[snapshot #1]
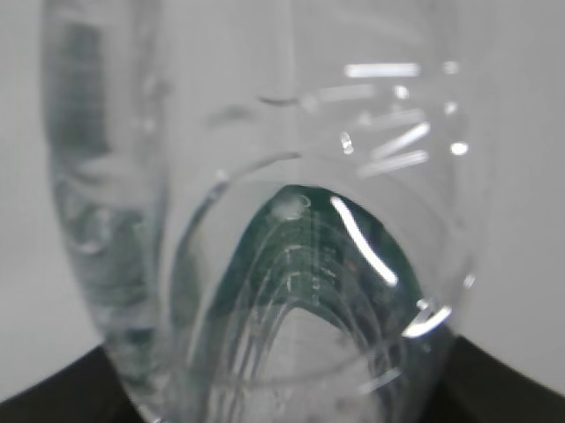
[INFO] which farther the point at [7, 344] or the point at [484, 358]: The point at [7, 344]
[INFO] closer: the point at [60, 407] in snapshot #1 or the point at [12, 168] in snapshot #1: The point at [60, 407] in snapshot #1
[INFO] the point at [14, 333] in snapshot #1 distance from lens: 9 in
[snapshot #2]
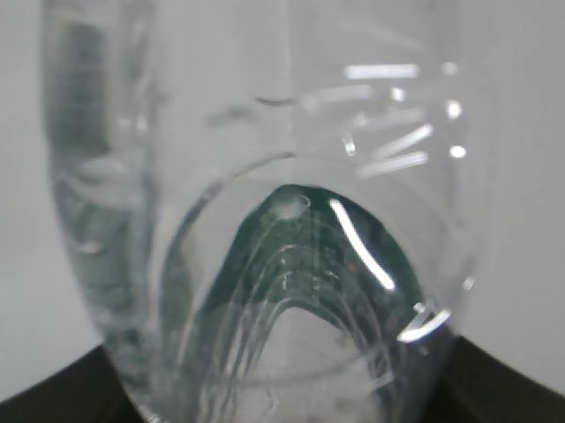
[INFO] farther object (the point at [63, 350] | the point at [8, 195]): The point at [63, 350]
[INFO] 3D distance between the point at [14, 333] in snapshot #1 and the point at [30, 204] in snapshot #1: 3 in
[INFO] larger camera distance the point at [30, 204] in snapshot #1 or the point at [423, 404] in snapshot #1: The point at [30, 204] in snapshot #1
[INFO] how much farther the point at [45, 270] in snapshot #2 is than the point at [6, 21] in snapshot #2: 2 in
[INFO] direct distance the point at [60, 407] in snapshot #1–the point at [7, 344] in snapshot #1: 8 in
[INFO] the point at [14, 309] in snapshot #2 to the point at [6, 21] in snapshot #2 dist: 6 in
